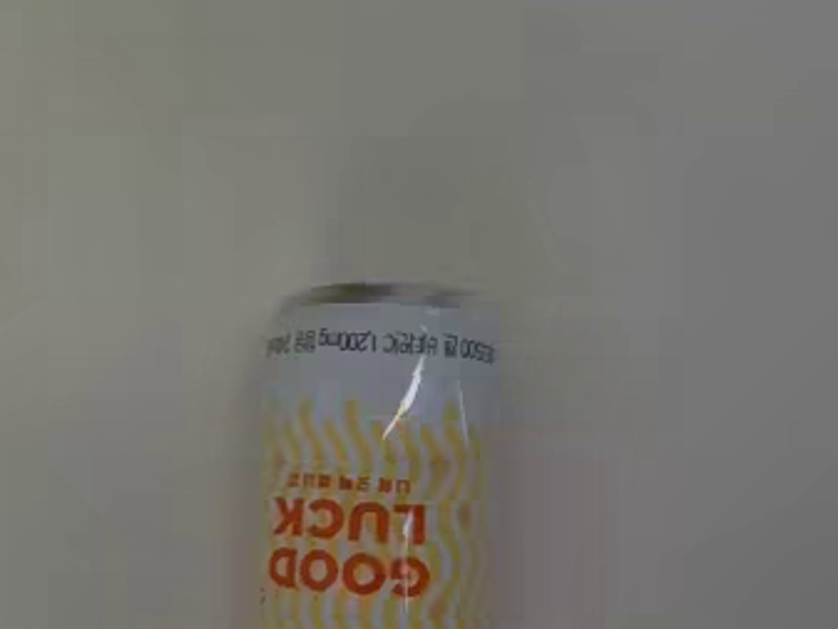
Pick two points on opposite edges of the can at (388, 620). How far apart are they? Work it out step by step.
Actual span ≈ 4.9 cm
Opposite edges: (256, 615), (489, 625)
Apparent span = √((489 − 256)² + (625 − 615)²) = 233 px
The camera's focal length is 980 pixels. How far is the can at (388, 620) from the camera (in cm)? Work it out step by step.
Distance = focal length × actual span / apparent span = 980 × 4.9 / 233 = 20.6 cm
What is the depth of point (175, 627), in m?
0.247
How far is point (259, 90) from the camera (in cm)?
25.2
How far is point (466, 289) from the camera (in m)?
0.241
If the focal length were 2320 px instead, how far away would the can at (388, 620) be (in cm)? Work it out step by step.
Distance = focal length × actual span / apparent span = 2320 × 4.9 / 233 = 48.8 cm
